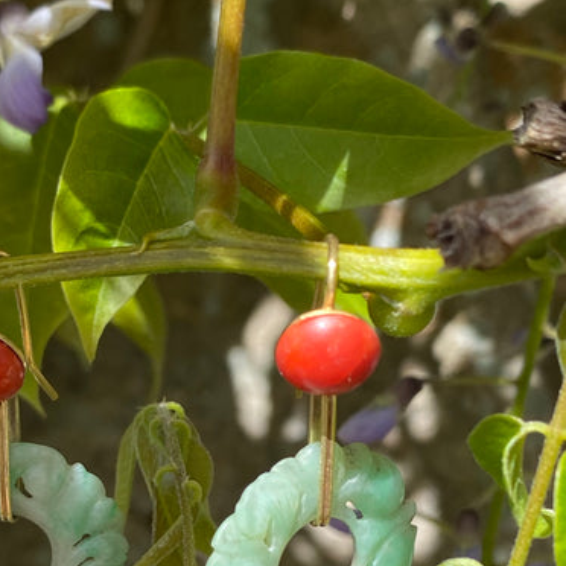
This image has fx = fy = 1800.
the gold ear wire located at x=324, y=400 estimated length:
1.2 in
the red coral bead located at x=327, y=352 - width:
0.4 in
